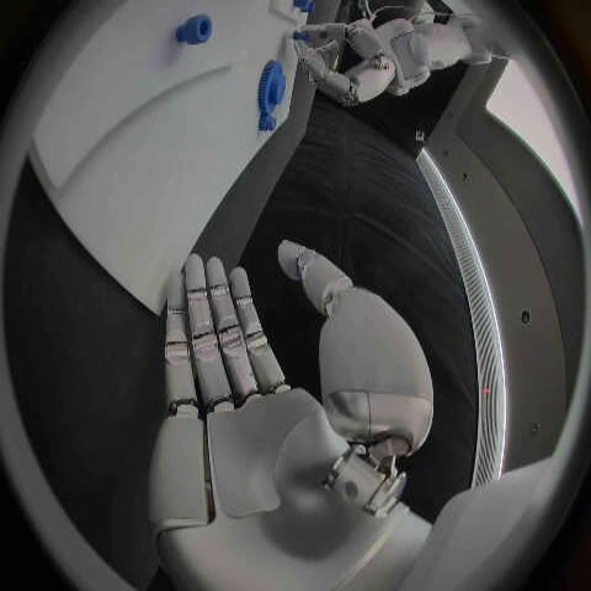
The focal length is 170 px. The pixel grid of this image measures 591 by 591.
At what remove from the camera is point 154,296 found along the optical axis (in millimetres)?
108

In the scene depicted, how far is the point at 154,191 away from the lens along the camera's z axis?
7.6 centimetres

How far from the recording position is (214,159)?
0.418 feet

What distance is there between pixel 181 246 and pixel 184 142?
0.240ft

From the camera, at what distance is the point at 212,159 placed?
0.12m

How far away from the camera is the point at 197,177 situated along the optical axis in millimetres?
116

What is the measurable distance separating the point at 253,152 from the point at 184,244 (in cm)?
15.2

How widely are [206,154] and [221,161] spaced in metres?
0.03

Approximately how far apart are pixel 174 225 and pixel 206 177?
0.161 ft

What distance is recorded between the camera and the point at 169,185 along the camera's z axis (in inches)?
3.43

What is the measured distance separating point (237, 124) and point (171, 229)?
11.2cm

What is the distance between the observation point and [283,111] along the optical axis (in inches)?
9.60

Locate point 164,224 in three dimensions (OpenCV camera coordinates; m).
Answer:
(-0.094, -0.042, 0.097)

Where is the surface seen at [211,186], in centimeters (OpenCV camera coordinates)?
(-8.0, -8.7, 14.1)

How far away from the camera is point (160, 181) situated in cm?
7.7

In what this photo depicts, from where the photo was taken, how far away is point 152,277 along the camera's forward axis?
10.0 centimetres

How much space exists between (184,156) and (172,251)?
0.06m

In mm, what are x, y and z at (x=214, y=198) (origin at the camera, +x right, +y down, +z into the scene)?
(-83, -83, 157)
